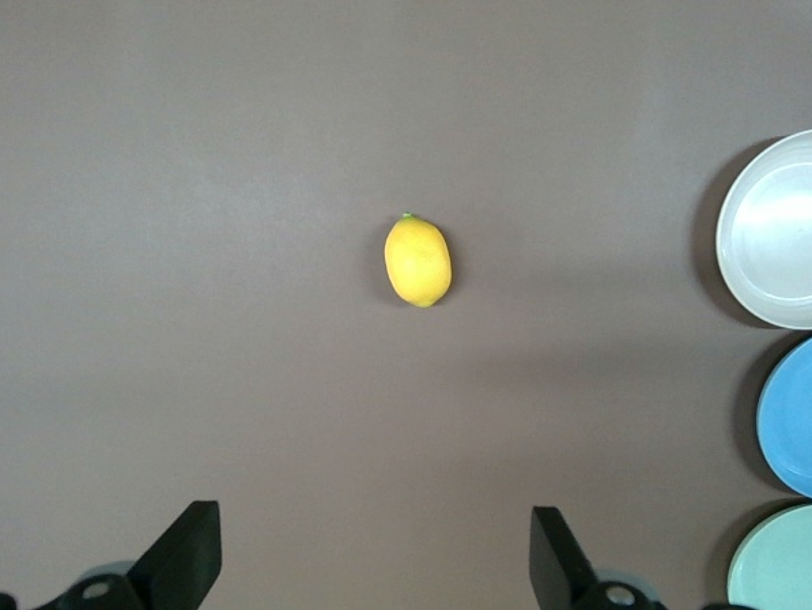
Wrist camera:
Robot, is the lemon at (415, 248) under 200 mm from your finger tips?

No.

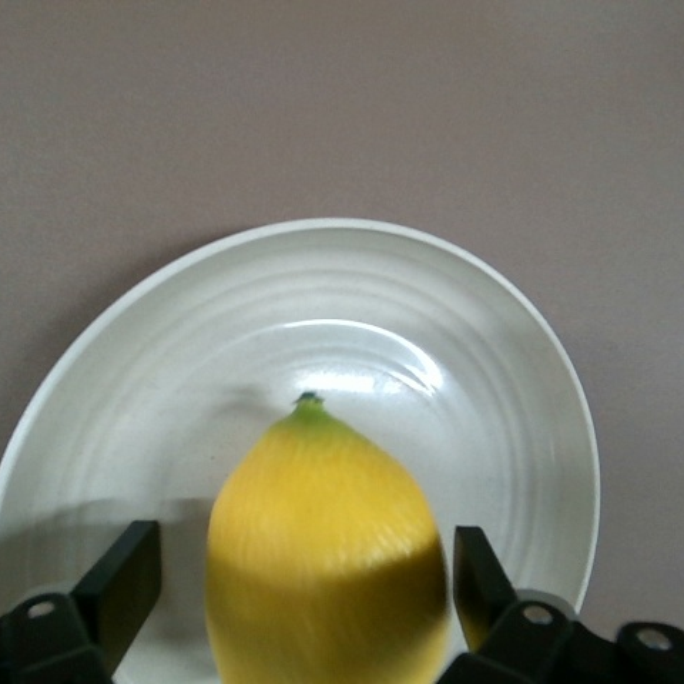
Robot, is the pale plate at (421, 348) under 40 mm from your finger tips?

No.

